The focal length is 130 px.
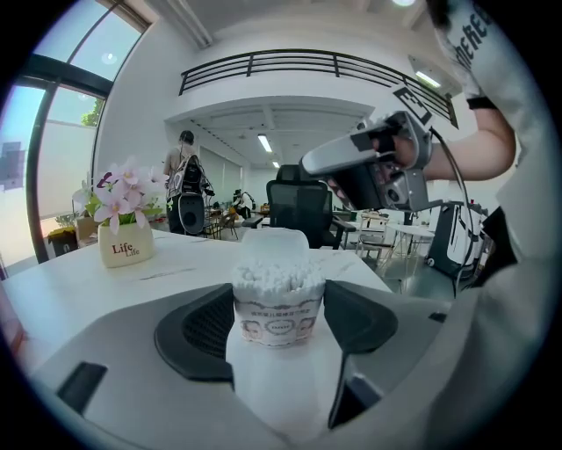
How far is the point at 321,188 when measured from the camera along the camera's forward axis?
3.489 feet

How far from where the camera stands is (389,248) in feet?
4.04

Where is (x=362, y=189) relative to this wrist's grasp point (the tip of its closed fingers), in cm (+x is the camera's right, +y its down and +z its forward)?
(9.8, -9.4, 4.1)

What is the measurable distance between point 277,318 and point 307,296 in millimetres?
26

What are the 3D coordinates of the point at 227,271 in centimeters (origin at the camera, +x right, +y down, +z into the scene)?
(-9.2, 8.9, 22.1)

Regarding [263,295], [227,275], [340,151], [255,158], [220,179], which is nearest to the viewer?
[263,295]

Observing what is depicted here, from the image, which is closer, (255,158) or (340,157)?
(340,157)

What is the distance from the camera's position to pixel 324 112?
78.96 inches

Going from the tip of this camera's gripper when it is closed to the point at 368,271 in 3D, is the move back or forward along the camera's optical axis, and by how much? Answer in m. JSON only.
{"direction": "forward", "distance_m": 0.108}

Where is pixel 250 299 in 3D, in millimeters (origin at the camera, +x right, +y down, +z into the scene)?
(-18, 49, 76)

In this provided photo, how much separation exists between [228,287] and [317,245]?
1082 mm

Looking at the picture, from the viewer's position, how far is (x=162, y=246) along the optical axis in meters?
0.27

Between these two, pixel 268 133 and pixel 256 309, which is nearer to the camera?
pixel 256 309

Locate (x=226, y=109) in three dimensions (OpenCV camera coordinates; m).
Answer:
(-1.009, -2.169, 2.006)

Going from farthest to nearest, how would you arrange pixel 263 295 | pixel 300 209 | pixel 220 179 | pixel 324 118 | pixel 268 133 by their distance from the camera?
pixel 220 179
pixel 268 133
pixel 324 118
pixel 300 209
pixel 263 295

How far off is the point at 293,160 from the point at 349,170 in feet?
16.76

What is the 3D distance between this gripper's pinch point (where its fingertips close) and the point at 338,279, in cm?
13.6

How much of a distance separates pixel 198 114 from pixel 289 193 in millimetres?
2352

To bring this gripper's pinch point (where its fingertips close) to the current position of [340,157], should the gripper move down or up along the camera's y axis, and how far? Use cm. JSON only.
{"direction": "up", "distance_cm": 11.6}

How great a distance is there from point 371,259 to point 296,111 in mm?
2972

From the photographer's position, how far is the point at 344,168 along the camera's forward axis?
11.9cm

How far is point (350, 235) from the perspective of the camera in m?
2.27

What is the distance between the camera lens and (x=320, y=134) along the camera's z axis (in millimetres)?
2895

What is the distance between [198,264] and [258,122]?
3272mm

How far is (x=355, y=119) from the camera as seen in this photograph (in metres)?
2.02

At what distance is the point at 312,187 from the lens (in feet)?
3.50

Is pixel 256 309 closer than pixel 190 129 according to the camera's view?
Yes
